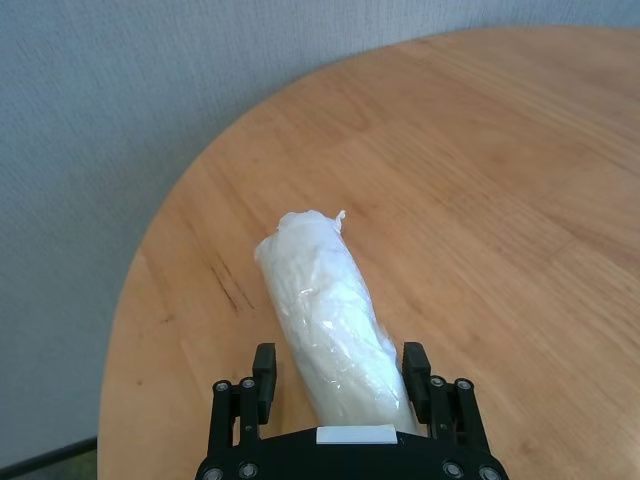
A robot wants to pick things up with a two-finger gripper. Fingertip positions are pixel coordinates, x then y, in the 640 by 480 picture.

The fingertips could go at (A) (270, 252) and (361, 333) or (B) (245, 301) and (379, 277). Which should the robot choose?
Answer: B

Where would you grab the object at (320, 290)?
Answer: [[255, 330], [387, 299]]

